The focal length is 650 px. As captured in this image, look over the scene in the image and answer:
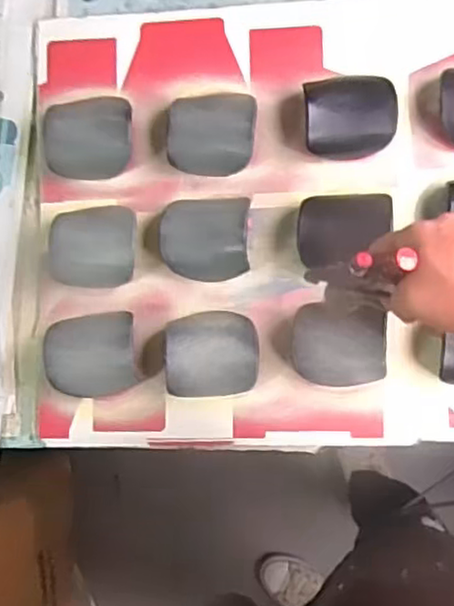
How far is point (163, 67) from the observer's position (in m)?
0.71

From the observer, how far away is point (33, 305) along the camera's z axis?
2.383ft

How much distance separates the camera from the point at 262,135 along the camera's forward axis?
0.69 metres

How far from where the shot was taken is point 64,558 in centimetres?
145.1

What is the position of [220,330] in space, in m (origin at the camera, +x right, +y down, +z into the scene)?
(-0.006, 0.027, 0.650)

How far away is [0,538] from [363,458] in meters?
0.72

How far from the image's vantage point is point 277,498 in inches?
56.71

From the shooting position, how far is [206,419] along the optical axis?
0.68m

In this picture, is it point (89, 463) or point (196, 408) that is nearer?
point (196, 408)

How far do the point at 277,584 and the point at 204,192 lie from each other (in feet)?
3.31

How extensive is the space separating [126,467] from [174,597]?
330mm

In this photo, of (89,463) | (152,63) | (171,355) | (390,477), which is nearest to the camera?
(171,355)

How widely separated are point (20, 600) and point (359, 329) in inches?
29.98

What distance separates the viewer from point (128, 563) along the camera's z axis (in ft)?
5.00

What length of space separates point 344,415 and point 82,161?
1.246 feet

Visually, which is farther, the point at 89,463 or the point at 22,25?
the point at 89,463

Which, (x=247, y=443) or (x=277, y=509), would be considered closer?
(x=247, y=443)

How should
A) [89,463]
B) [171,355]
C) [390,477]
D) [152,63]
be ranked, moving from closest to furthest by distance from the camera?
1. [171,355]
2. [152,63]
3. [390,477]
4. [89,463]

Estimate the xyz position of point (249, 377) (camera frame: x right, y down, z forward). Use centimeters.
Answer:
(2.3, 7.5, 65.1)

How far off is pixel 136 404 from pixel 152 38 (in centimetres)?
40.2

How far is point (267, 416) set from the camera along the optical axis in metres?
0.67

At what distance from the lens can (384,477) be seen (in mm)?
1329

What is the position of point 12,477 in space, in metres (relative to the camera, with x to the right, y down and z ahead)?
(-0.443, 0.361, 1.351)
